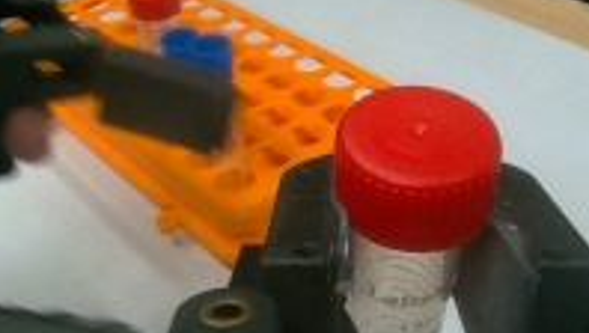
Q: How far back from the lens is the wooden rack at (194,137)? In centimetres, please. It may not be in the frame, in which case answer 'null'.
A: null
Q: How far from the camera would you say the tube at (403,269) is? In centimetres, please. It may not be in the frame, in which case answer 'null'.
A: 8.5 centimeters
